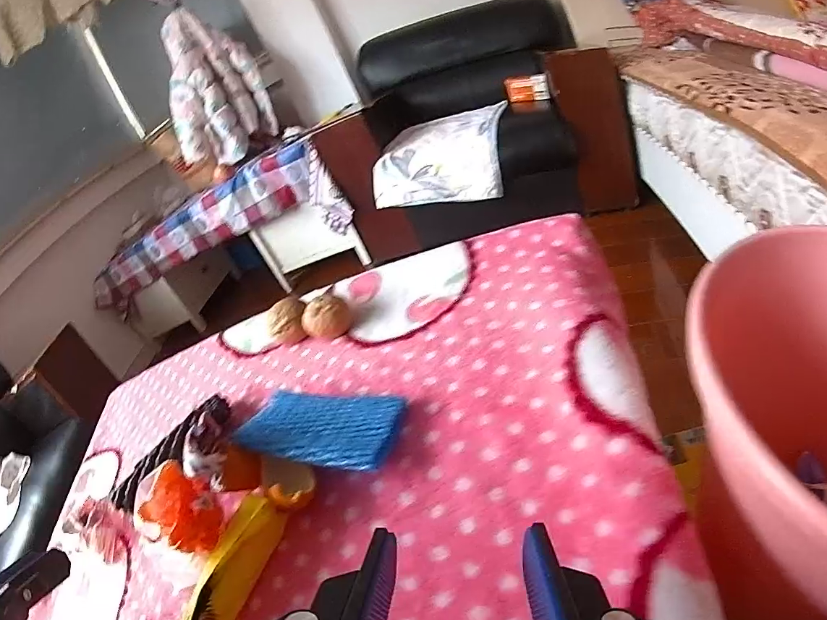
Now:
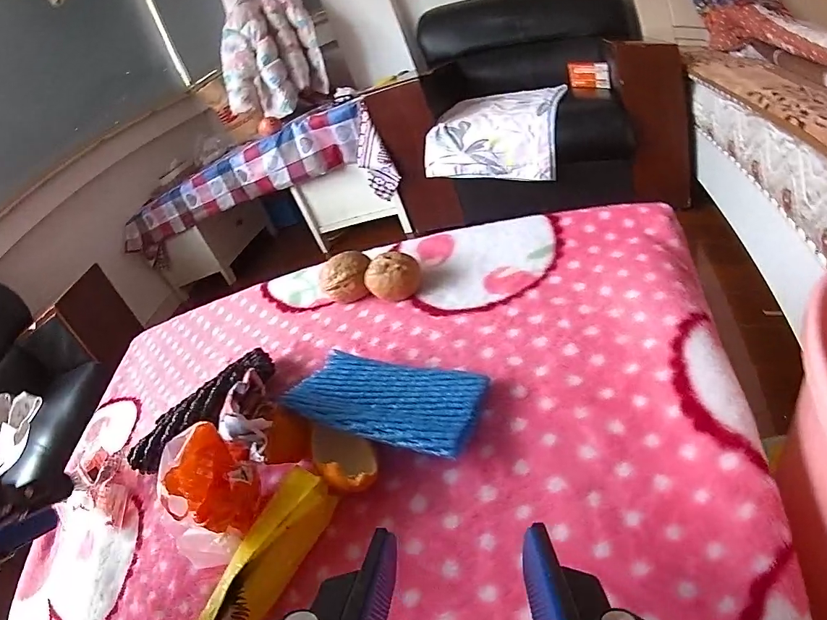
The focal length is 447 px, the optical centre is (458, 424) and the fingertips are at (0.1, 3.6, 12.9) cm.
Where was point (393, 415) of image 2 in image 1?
[324, 440]
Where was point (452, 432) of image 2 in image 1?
[371, 449]
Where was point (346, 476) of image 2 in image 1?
[286, 495]
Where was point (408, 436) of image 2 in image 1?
[334, 456]
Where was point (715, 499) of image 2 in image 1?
[603, 482]
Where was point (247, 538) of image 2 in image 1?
[212, 556]
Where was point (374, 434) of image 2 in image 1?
[308, 458]
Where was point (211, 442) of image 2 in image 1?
[177, 477]
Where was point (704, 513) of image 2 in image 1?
[593, 495]
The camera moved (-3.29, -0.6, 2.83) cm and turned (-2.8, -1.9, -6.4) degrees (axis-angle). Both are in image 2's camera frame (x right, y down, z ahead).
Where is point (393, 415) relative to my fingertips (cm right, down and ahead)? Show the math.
In image 1: (324, 440)
Lens distortion: too large to triangulate
Depth by eye ≈ 19.6 cm
Right of the camera = (x - centre x) × depth / focal length = (393 - 458) × 19.6 / 447 = -2.9 cm
Down from the camera = (y - centre y) × depth / focal length = (415 - 424) × 19.6 / 447 = -0.4 cm
From the fingertips = (right, down, depth) - fingertips = (-2.9, -0.4, 19.6) - (0.1, 3.6, 12.9) = (-3.0, -4.0, 6.7) cm
Between the fingers? no
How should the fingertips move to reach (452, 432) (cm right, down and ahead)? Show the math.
In image 1: (371, 449)
Lens distortion: small
With the camera's turn undone = (371, 449) rotated by (2.8, 1.9, 6.4) degrees = (385, 418)
Parallax in x = 385 - 452 = -67 px
Pixels from centre = 385 - 458 = -73 px
Depth = (focal length × move right - pixels from centre × move ahead) / parallax = (447 × (-3.29) - (-73) × 2.83) / (-67) = (-1470.63 - (-206.59)) / (-67) = -1264.04 / (-67) = 18.9 cm
Right of the camera = (x - centre x) × depth / focal length = (452 - 458) × 18.9 / 447 = -0.3 cm
Down from the camera = (y - centre y) × depth / focal length = (432 - 424) × 18.9 / 447 = 0.3 cm
From the fingertips = (right, down, depth) - fingertips = (-0.3, 0.3, 18.9) - (0.1, 3.6, 12.9) = (-0.4, -3.3, 6.0) cm
Between the fingers? no
